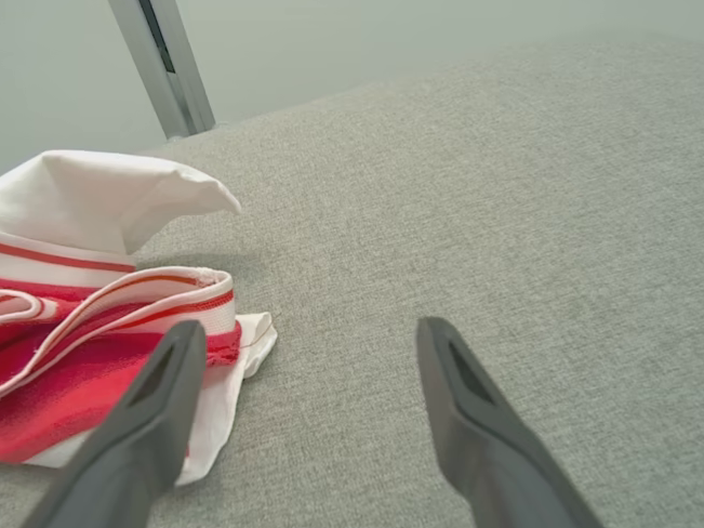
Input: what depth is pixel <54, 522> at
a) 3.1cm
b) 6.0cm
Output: b) 6.0cm
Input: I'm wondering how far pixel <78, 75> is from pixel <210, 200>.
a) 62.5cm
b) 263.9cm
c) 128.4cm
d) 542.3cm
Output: a) 62.5cm
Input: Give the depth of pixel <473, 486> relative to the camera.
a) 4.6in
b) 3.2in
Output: b) 3.2in
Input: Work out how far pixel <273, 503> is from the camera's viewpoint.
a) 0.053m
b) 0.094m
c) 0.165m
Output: c) 0.165m
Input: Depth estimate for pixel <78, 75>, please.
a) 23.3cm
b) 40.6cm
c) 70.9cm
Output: c) 70.9cm
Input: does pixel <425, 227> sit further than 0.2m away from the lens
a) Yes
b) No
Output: a) Yes
